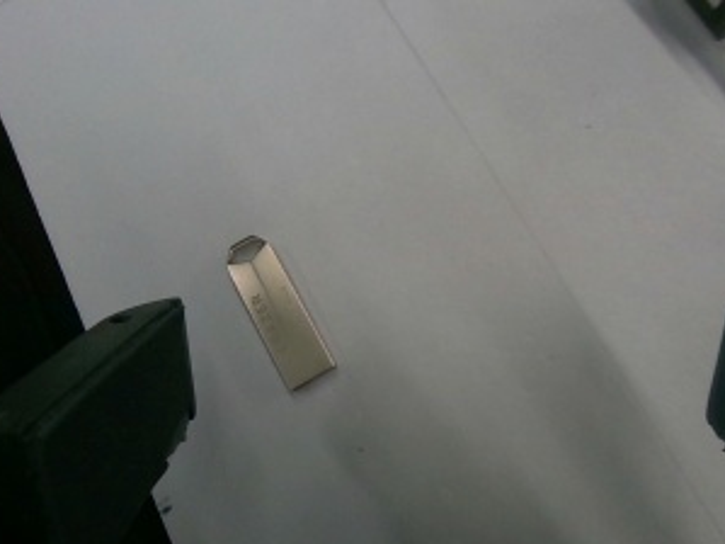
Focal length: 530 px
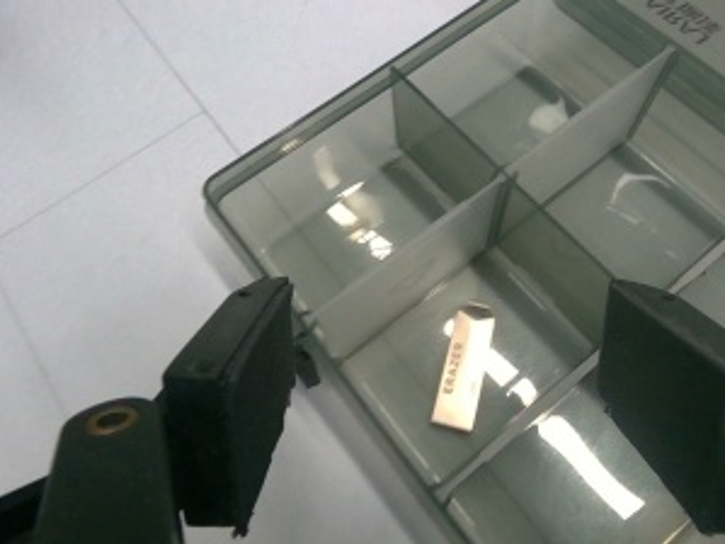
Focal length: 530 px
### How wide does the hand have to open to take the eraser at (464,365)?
0.012 m

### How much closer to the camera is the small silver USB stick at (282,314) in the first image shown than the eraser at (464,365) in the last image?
0.023 m

